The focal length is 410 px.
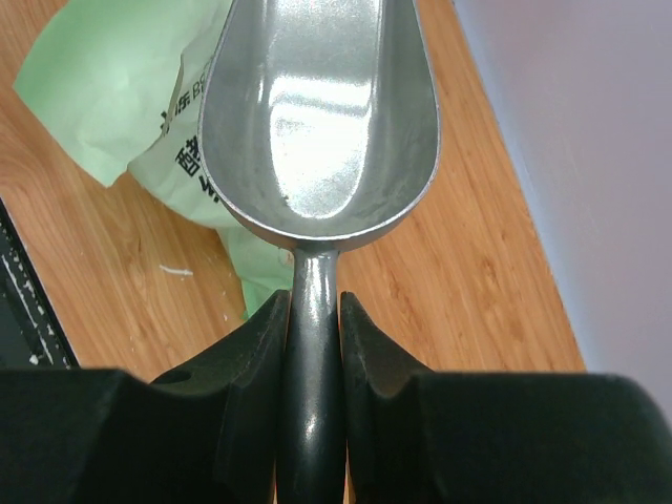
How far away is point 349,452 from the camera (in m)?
0.11

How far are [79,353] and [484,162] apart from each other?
633 millimetres

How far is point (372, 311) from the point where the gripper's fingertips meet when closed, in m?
0.40

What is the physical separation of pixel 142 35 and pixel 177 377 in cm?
22.9

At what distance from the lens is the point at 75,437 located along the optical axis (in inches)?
1.21

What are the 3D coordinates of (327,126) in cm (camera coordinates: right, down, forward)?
(-0.2, -5.0, 16.6)

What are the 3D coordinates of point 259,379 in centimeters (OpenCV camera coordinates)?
(-1.5, 2.7, 8.6)

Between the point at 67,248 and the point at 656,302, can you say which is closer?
the point at 67,248

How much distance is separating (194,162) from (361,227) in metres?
0.20

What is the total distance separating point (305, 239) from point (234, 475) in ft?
0.24

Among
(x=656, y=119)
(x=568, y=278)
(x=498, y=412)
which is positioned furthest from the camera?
(x=568, y=278)

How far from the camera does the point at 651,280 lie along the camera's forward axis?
0.64m

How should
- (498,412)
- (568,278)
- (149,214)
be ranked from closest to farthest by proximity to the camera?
(498,412)
(149,214)
(568,278)

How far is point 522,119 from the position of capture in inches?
27.68

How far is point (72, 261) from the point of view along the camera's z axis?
375mm

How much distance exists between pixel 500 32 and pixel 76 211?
686mm

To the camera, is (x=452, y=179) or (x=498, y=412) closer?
(x=498, y=412)

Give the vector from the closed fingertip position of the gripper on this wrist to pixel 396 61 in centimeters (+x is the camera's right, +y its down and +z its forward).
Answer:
(3.2, -9.5, 1.4)

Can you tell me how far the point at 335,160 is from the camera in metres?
0.16

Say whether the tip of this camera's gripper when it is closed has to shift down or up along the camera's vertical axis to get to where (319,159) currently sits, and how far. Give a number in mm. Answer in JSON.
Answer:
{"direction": "up", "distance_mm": 55}

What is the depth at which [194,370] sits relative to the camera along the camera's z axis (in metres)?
0.08

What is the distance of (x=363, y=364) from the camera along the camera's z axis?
0.270 feet

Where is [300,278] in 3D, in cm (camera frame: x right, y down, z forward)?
(-1.0, 0.9, 13.0)

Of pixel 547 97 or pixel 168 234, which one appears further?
pixel 547 97

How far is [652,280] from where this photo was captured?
0.64 m

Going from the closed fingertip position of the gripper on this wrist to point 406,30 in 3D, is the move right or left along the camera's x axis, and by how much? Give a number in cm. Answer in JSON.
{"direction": "right", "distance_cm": 3.5}

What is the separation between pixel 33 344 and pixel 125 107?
9.81 inches
